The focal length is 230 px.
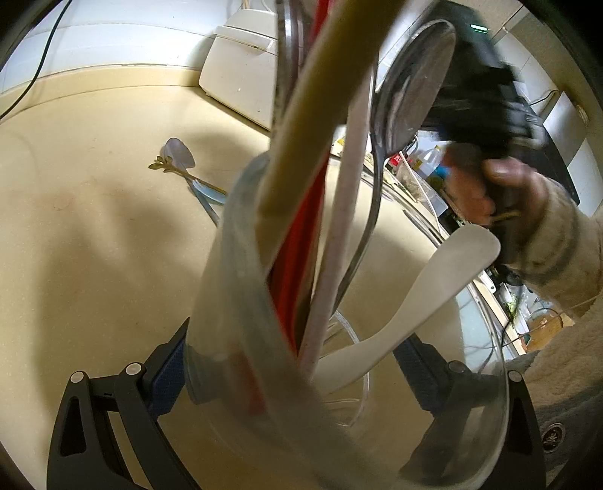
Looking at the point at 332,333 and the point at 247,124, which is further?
the point at 247,124

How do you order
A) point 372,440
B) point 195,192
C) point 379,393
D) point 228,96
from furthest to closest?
point 228,96, point 195,192, point 379,393, point 372,440

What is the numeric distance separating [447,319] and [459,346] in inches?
1.97

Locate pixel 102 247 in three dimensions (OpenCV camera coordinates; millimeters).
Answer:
(-115, -3, 103)

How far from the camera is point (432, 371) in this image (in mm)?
65

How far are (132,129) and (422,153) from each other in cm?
134.3

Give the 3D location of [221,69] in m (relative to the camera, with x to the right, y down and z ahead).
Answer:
(-0.133, -0.326, 0.303)

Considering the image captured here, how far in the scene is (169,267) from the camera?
12.5 cm

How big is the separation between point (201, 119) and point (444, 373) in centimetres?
37.0

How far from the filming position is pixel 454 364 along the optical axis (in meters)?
0.065

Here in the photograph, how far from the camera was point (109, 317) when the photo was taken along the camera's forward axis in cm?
8.6

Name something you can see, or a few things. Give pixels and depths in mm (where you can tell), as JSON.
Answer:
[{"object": "metal spoon", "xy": [180, 153], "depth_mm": 200}, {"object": "beige countertop", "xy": [94, 226]}, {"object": "white rice paddle", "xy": [426, 294]}, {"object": "clear glass jar", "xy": [241, 339]}, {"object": "red handle", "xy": [302, 241]}, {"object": "thick beige handle", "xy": [302, 128]}]

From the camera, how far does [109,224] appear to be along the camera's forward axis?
0.114 meters

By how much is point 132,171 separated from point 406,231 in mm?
448

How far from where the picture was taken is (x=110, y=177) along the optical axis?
134 mm

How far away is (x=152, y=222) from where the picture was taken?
0.136 meters

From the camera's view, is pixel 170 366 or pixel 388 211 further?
pixel 388 211

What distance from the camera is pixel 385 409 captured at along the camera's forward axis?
0.448 ft
